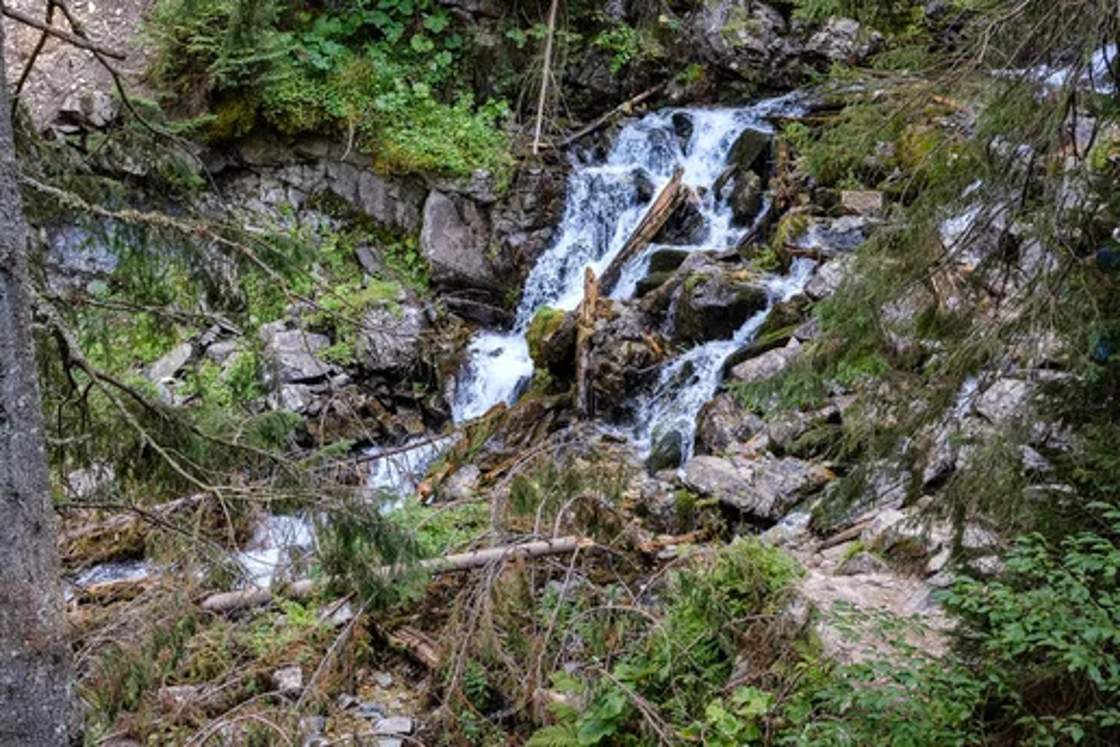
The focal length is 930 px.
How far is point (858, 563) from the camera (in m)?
5.406
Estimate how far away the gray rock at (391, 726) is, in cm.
499.6
